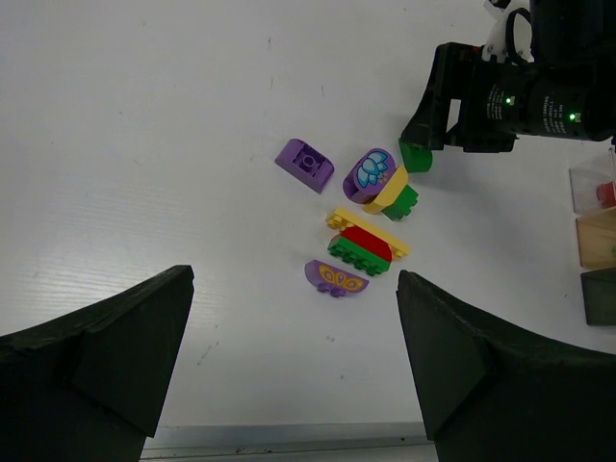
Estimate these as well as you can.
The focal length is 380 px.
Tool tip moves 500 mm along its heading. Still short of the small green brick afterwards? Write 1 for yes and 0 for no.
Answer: 0
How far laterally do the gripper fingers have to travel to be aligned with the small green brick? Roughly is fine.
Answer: I'd say 112 mm right.
